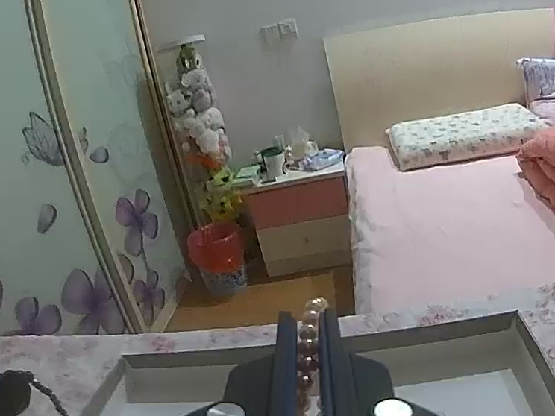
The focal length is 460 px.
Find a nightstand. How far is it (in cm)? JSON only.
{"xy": [298, 212], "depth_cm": 206.9}
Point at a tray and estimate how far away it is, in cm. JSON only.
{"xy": [480, 373], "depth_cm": 30.7}
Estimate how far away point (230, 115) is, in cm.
229.8
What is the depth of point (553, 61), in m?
1.909
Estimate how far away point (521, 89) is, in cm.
203.8
